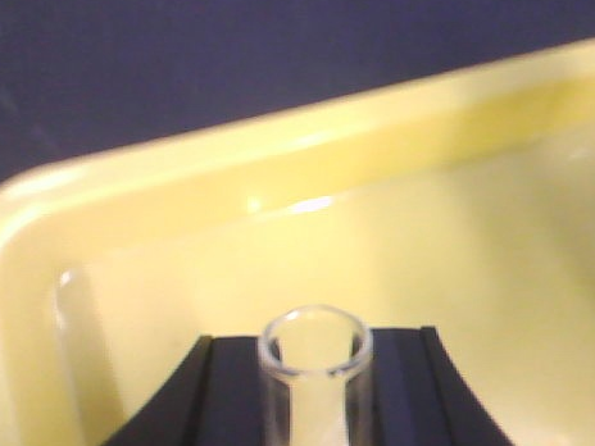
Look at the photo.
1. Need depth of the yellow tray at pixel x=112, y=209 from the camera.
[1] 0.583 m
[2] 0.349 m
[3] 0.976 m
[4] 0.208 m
4
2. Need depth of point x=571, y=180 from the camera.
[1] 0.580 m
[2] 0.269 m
2
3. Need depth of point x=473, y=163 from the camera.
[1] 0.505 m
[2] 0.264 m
2
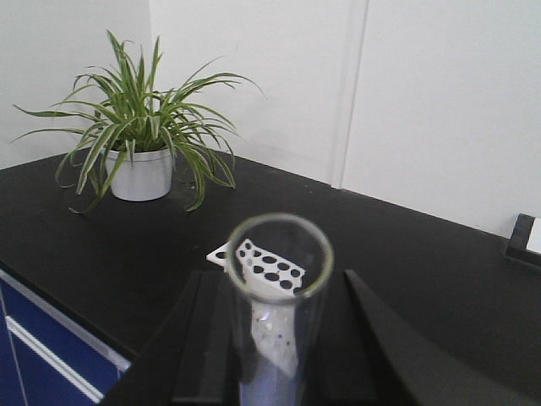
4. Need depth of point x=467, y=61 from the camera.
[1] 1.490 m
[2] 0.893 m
2
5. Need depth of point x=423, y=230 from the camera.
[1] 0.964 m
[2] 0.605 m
1
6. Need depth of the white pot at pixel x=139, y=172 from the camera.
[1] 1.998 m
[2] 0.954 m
2
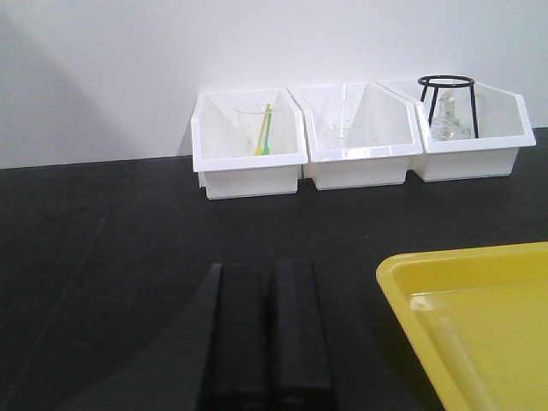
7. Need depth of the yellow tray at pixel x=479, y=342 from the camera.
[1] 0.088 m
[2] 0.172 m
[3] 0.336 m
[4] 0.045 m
3
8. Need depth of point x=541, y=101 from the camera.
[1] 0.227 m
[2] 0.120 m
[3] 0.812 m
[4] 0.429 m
3
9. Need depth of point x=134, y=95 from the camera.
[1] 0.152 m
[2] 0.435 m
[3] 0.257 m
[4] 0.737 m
4
